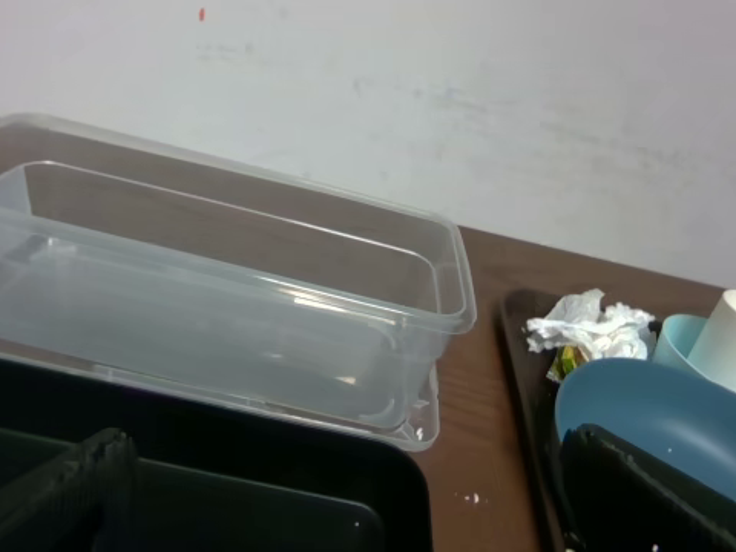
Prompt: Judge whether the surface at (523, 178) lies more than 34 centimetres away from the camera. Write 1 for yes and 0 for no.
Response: 1

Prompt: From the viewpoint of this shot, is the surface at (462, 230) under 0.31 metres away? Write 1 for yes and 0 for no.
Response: 0

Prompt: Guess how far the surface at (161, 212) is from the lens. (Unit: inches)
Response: 15.4 inches

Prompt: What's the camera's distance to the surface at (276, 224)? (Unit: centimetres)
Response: 39.4 centimetres

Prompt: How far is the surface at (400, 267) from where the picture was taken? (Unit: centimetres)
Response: 40.5 centimetres

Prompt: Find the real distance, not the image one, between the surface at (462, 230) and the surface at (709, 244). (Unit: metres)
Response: 0.318 metres

